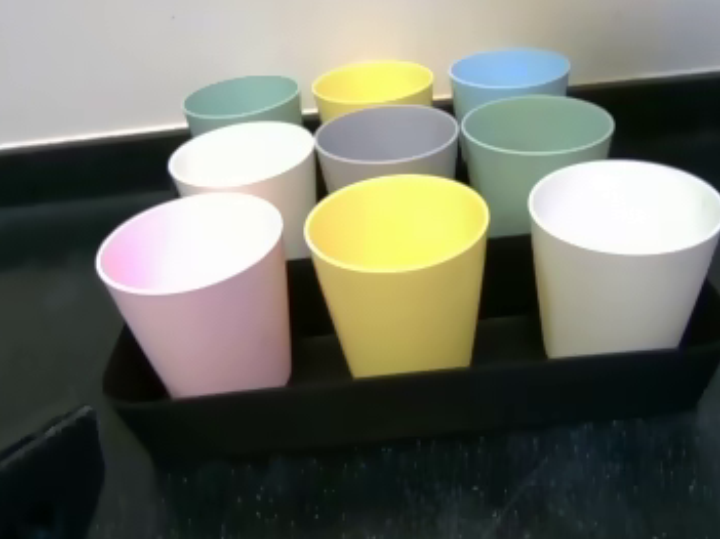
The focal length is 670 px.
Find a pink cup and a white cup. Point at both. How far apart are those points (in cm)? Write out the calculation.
Pink cup: pixel (193, 259), depth ≈ 29.9 cm
White cup: pixel (630, 216), depth ≈ 29.0 cm
Difference across the image ≈ 19.4 cm
Depth difference = 29.9 - 29.0 = 0.9 cm
Distance = √(difference across the image² + depth difference²) = √(19.4² + 0.9²) = 19.4 cm
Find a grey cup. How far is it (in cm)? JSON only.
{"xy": [392, 138], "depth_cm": 37.6}
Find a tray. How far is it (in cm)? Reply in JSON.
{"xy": [515, 390], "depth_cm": 26.7}
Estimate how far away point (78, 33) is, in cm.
45.2
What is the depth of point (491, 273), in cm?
33.2
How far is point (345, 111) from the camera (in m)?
0.39
